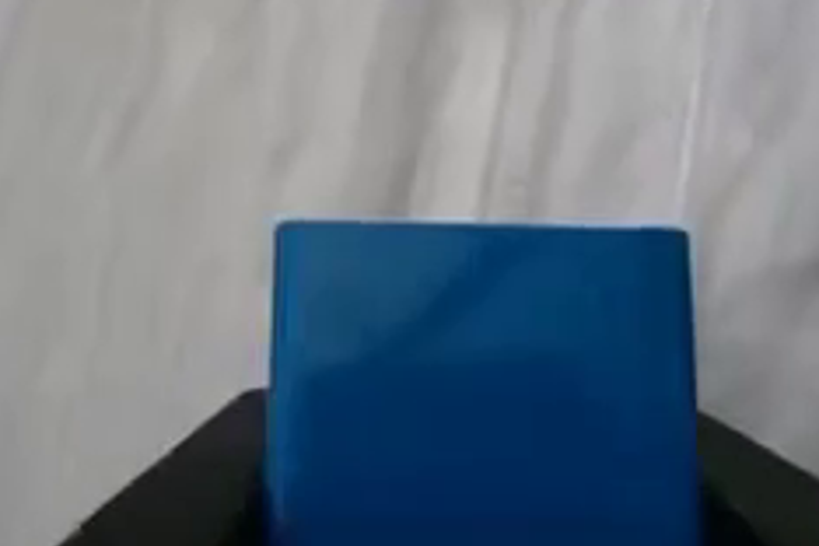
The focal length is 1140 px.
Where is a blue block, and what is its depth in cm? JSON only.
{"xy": [481, 442], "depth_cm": 8.3}
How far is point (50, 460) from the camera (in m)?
0.122
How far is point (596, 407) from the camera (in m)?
0.083
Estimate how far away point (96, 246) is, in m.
0.127
